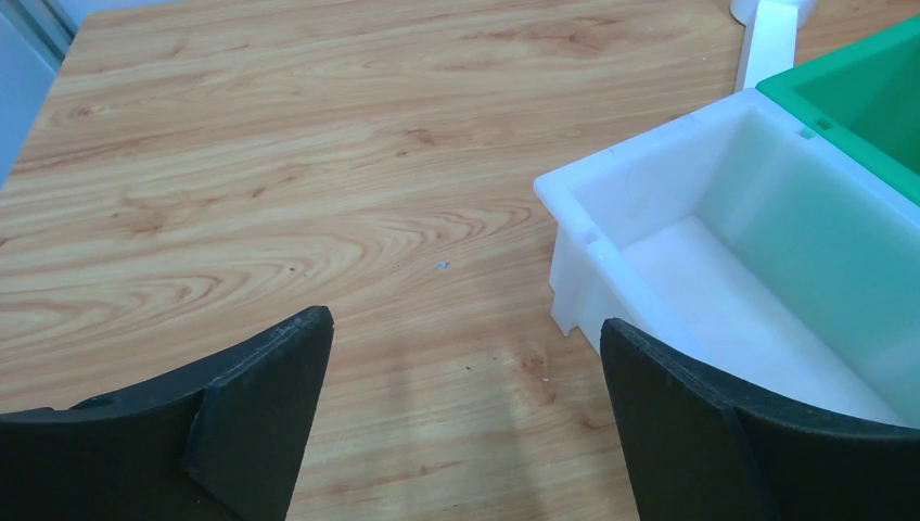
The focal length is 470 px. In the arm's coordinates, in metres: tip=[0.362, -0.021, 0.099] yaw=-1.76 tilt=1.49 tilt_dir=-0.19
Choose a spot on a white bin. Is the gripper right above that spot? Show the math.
White bin: pixel (739, 243)
Where the gripper would land: (481, 411)
Gap right in the picture ≈ 0.140 m
Gap up in the picture ≈ 0.085 m
Picture right, in the arm's axes = (cos(yaw), sin(yaw)) = (cos(-1.76), sin(-1.76)) = (-0.188, -0.982)
Picture up, in the arm's axes = (-sin(yaw), cos(yaw)) = (0.982, -0.188)
Move = gap right × picture right + gap up × picture up = 0.140 × (-0.188, -0.982) + 0.085 × (0.982, -0.188) = (0.057, -0.153) m
Target = tip + move = (0.362, -0.021) + (0.057, -0.153) = (0.419, -0.174) m
Length of the move = √(0.057² + (-0.153)²) = 0.163 m
Lined up (within 0.02 m)? 0.163 ≥ 0.02, so no
